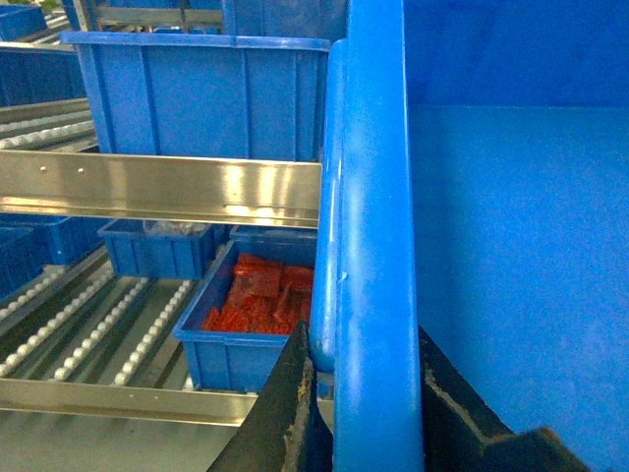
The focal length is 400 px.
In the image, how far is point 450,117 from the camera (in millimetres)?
283

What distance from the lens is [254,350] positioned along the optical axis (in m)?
0.818

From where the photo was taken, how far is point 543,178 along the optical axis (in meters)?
0.266

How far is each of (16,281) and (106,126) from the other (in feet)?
3.308

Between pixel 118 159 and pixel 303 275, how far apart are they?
2.363ft

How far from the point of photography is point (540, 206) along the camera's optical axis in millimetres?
259

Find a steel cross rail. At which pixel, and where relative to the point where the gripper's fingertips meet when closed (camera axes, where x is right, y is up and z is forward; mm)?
[158,187], offset (-241, 105, 458)

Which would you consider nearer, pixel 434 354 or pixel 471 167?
pixel 434 354

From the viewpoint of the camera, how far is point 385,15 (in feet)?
0.350

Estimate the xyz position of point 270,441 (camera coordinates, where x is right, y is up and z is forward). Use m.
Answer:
(-0.009, -0.032, 0.064)

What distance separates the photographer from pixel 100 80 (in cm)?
50.8

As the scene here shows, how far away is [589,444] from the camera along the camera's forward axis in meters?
0.210

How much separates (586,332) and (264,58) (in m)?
0.448

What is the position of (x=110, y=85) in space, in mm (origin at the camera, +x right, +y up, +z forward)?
(-279, 210, 516)

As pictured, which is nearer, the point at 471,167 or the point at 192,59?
the point at 471,167

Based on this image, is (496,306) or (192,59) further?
(192,59)

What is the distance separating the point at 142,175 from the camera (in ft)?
1.805

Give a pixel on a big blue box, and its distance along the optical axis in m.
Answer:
(200, 92), 0.517 m

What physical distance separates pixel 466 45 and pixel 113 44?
0.451 m
